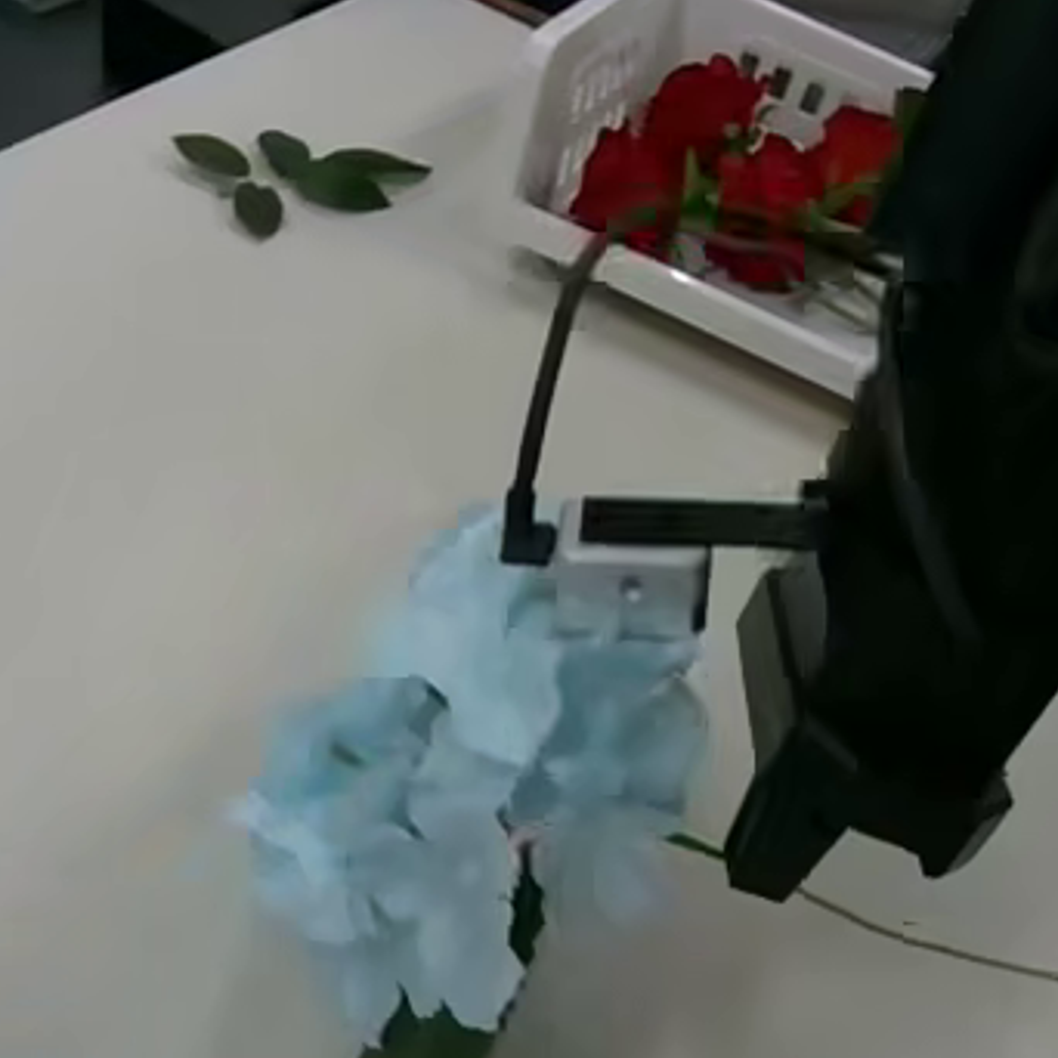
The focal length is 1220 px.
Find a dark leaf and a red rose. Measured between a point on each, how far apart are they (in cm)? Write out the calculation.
Dark leaf: at (255, 205), depth ≈ 68.0 cm
Red rose: at (719, 103), depth ≈ 76.5 cm
Offset across the image ≈ 29.0 cm
Depth offset = 76.5 − 68.0 = 8.5 cm
Distance = √(offset across the image² + depth offset²) = √(29.0² + 8.5²) = 30.2 cm
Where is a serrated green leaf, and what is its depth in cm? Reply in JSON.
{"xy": [218, 159], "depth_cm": 69.3}
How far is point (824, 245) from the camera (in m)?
0.73
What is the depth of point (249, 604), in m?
0.50
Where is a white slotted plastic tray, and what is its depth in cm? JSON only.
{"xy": [580, 75], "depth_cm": 71.1}
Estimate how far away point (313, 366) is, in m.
0.61
